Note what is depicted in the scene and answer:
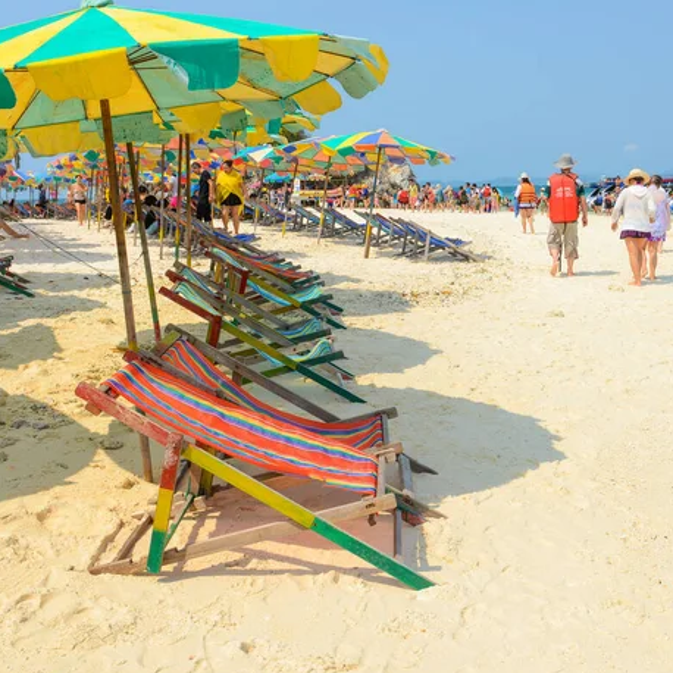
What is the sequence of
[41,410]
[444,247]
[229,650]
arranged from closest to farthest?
1. [229,650]
2. [41,410]
3. [444,247]

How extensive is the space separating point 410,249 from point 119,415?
34.9ft

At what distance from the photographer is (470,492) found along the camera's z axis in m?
3.51

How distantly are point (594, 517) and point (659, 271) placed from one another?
8.17 meters

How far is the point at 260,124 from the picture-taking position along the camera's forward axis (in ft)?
24.4

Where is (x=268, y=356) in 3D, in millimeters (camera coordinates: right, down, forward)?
(-446, 127, 4749)

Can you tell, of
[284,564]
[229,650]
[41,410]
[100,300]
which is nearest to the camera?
[229,650]

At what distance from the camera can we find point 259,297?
267 inches

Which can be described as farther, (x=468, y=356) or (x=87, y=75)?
(x=468, y=356)

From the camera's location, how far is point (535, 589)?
2.73m

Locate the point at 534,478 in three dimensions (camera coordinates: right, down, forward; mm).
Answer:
(983, 703, 3693)

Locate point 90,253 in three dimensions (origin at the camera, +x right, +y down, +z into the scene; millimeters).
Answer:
(-4352, -1469, 12698)

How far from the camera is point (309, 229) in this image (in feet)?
58.1

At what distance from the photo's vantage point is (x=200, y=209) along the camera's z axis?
12.9 metres

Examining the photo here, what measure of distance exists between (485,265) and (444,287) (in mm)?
2402

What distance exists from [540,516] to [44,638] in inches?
81.3

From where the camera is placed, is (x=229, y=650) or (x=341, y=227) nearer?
(x=229, y=650)

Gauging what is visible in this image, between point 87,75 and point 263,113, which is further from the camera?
point 263,113

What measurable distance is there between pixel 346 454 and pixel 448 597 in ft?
2.51

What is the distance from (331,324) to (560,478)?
8.91 ft

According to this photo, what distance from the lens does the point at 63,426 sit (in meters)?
4.11

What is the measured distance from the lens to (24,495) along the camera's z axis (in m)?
3.29

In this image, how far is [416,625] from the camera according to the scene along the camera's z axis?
8.19 ft
